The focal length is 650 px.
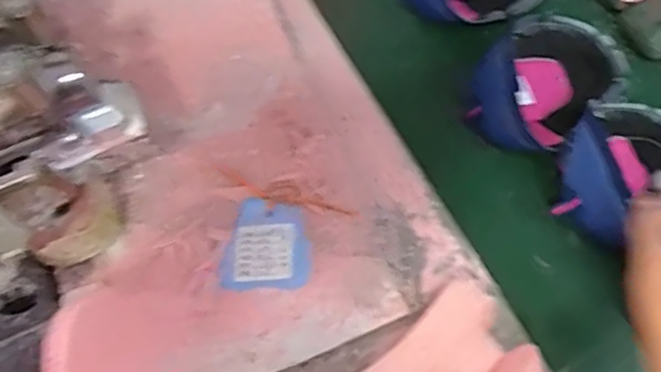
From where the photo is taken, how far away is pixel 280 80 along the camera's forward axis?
0.725 metres

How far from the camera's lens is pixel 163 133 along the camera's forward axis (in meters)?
0.709

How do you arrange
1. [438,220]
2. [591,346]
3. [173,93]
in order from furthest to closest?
[173,93] > [438,220] > [591,346]

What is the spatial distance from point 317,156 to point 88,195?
0.221 m

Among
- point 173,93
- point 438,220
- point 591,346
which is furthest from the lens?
point 173,93

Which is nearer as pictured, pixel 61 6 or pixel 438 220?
pixel 438 220

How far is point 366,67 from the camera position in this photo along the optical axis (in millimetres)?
777

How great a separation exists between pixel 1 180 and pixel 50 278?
12.0cm

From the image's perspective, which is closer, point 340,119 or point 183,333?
point 183,333

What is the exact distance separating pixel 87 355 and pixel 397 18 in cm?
49.6

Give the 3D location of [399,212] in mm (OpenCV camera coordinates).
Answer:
(72, 26, 665)

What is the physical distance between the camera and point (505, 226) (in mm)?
671

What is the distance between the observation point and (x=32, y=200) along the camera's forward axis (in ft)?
2.206

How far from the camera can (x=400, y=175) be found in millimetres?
691

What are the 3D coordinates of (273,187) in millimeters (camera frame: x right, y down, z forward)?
(-54, 0, 675)

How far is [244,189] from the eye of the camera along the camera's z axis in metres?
0.680

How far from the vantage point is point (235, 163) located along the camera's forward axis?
0.692m

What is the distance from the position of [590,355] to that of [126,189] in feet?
1.592

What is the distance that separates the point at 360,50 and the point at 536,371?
0.440 metres

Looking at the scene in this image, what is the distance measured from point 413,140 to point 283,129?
0.143 metres

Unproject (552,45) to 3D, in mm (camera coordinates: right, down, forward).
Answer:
(261, -166, 722)

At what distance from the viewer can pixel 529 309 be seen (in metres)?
0.637
